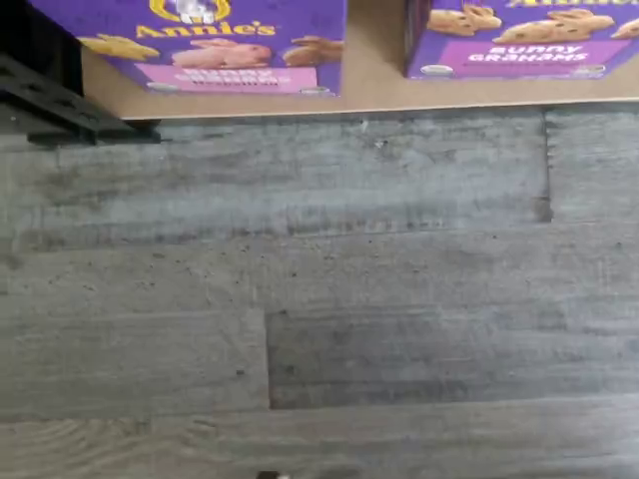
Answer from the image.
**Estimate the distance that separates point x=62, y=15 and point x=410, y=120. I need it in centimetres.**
29.7 centimetres

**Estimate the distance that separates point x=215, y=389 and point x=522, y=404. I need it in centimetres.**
25.5 centimetres

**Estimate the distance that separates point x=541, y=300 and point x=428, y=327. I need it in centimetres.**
9.5 centimetres

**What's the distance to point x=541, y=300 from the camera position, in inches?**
Around 19.6 inches.

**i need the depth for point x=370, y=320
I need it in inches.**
About 19.8 inches from the camera.

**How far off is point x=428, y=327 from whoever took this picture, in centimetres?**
The depth is 50.0 centimetres.

